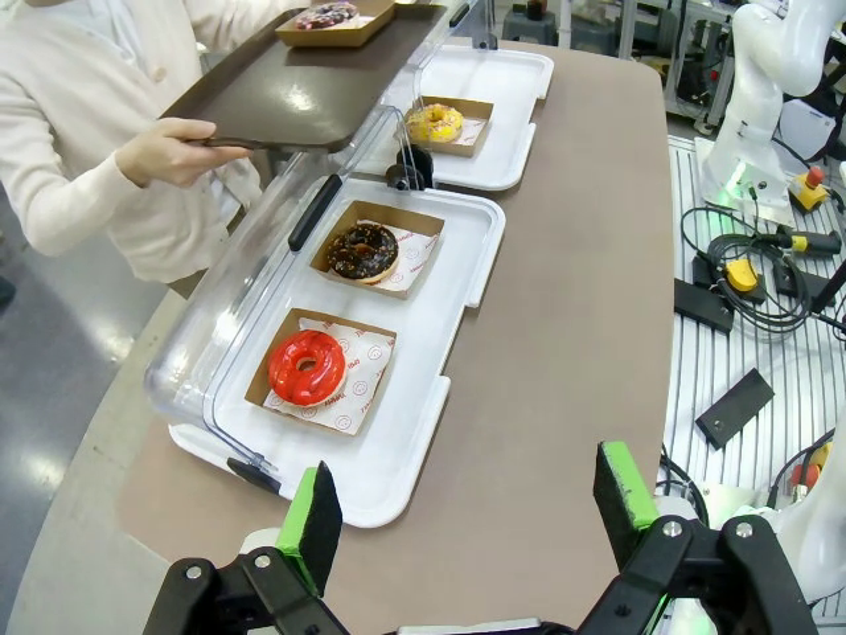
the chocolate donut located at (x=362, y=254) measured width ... 9.3 cm
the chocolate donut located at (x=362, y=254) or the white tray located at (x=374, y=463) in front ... The white tray
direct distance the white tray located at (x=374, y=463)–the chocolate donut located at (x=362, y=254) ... 26.9 cm
